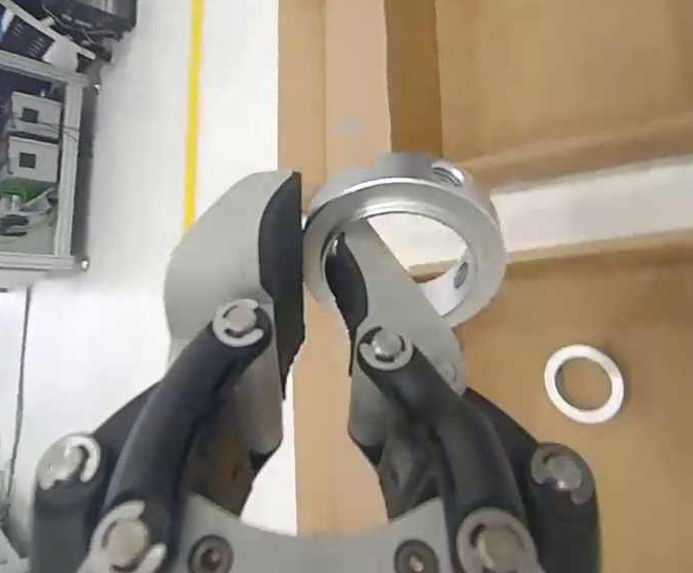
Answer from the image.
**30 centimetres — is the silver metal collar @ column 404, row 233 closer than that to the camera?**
No.

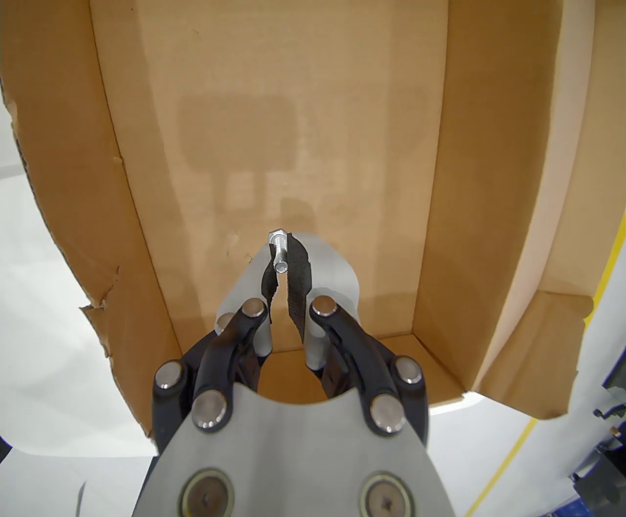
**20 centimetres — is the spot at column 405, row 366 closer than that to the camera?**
Yes.

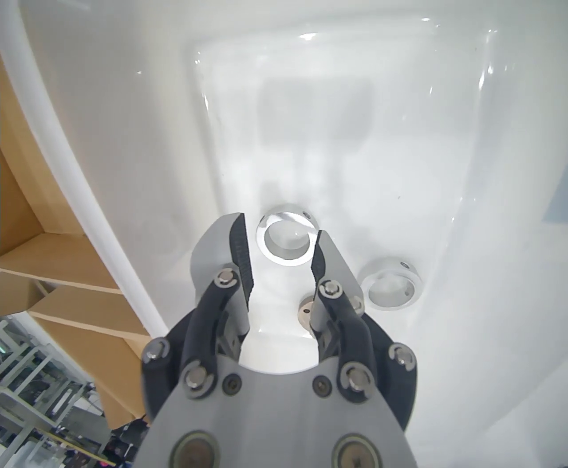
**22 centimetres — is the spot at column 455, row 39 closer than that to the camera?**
Yes.

